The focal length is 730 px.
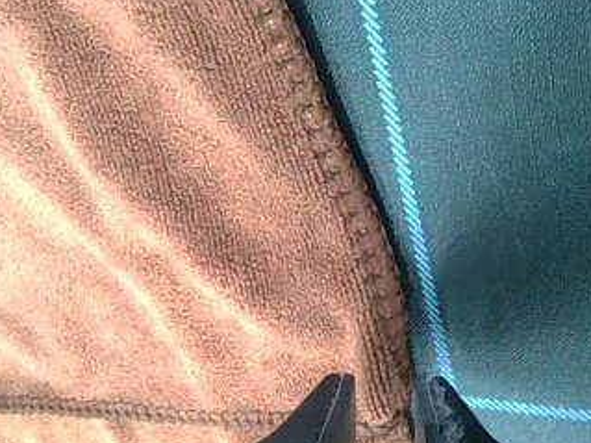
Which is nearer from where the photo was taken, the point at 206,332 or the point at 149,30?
the point at 149,30

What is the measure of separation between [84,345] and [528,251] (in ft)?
0.496

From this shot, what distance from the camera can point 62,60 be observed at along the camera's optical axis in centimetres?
17.8

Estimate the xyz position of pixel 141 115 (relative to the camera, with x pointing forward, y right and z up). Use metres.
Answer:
(0.172, -0.034, 0.023)

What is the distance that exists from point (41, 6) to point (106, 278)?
7.1 cm

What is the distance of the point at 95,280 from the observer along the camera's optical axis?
0.212 metres

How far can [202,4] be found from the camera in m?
0.149

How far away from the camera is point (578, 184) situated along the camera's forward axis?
0.123 m

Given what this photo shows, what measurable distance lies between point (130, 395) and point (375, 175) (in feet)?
0.407

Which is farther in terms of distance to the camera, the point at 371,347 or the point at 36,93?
the point at 36,93

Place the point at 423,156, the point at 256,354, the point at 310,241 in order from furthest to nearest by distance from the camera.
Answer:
the point at 256,354 → the point at 310,241 → the point at 423,156

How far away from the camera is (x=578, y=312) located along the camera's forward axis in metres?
0.132

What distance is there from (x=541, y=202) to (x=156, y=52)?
3.35 inches

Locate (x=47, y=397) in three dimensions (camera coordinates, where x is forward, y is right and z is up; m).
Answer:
(0.263, -0.087, -0.062)

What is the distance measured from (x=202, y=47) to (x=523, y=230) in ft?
0.240

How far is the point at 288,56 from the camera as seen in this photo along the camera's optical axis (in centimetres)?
14.5

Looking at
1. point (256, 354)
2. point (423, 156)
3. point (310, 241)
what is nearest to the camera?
point (423, 156)

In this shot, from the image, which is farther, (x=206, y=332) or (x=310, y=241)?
(x=206, y=332)

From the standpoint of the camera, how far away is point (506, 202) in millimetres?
132

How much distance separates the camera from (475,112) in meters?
0.129

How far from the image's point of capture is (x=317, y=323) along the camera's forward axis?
166mm

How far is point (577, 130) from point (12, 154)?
15.2cm

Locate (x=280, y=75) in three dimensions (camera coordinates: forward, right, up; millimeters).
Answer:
(147, -2, 28)
